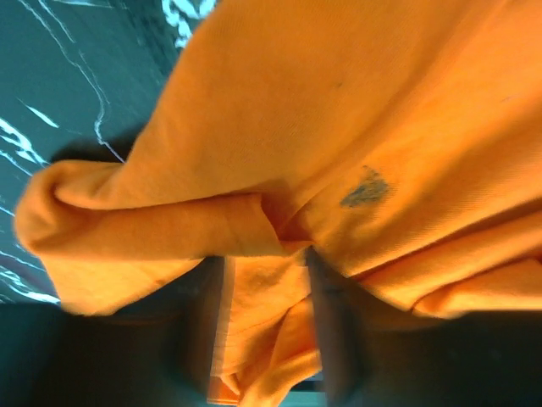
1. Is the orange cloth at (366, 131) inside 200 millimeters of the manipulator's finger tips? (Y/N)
Y
